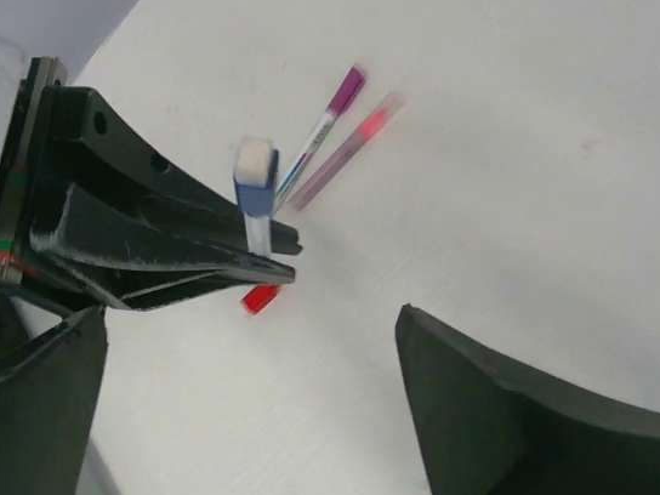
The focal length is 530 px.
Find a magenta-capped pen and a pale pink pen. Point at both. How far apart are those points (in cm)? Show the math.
Magenta-capped pen: at (352, 85), depth ≈ 41.0 cm
Pale pink pen: at (373, 123), depth ≈ 39.3 cm
Difference in the image plane ≈ 3.6 cm
Depth difference = 41.0 - 39.3 = 1.7 cm
Total distance = √(difference in the image plane² + depth difference²) = √(3.6² + 1.7²) = 4.0 cm
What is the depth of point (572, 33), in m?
0.344
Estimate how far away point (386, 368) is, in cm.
34.4
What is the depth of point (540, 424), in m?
0.078
